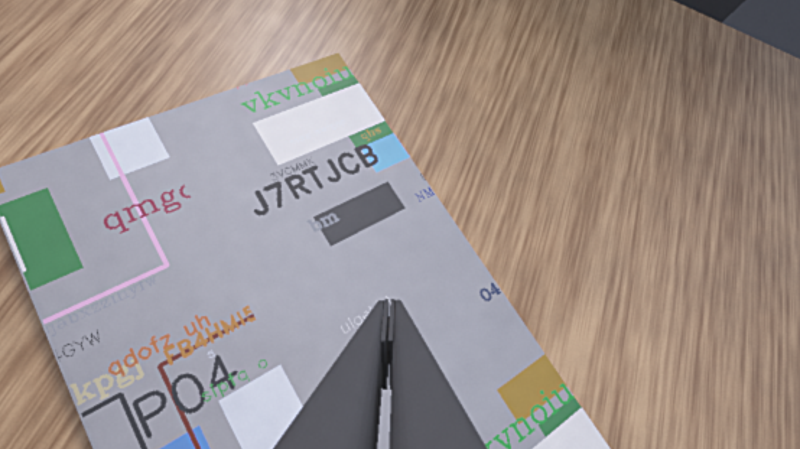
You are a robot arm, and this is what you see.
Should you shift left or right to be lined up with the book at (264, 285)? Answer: Left.
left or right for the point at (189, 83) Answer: Left.
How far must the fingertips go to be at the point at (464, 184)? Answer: 12.1 cm.
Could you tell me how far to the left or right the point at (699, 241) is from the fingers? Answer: 17.5 cm to the right.
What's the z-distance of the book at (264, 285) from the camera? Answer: 19.5 cm.
